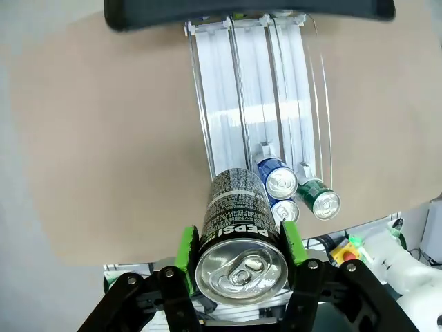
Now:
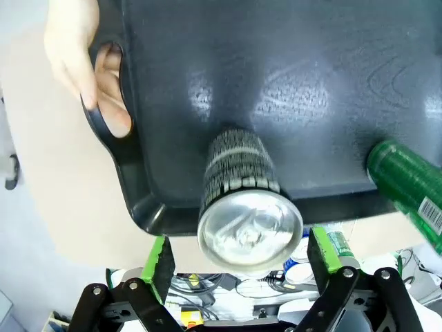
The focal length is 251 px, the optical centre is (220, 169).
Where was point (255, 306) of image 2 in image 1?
[260, 309]
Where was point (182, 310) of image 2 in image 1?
hidden
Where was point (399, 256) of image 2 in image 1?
[400, 234]
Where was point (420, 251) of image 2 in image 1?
[427, 247]
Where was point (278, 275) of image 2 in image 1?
hidden
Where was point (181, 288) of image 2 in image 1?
hidden
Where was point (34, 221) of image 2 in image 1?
[35, 262]
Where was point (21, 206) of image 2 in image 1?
[21, 247]
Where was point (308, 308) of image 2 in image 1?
hidden
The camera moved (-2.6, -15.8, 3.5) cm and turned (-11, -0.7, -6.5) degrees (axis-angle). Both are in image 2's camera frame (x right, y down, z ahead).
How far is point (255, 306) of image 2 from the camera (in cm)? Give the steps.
Same point in image 1: (260, 309)
Lens distortion: too large to triangulate
Estimated depth: about 84.4 cm
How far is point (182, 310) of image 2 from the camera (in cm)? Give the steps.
Same point in image 1: hidden, so can't triangulate
Estimated depth: about 82.8 cm
